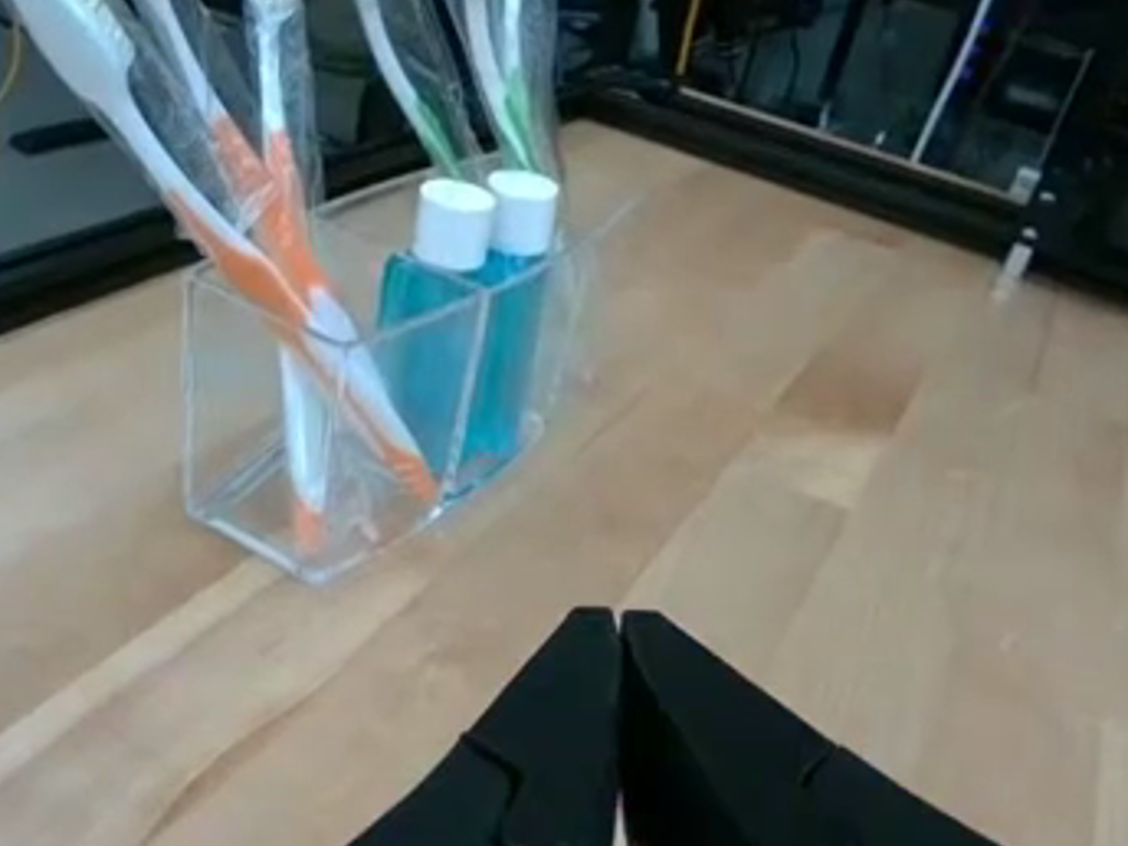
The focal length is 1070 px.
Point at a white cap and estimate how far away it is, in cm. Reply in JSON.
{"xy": [454, 214], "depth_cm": 30.5}
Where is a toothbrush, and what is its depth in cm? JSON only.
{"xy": [77, 31], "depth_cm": 21.1}
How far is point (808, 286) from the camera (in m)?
0.569
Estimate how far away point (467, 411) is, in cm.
33.4
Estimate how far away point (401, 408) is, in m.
0.312
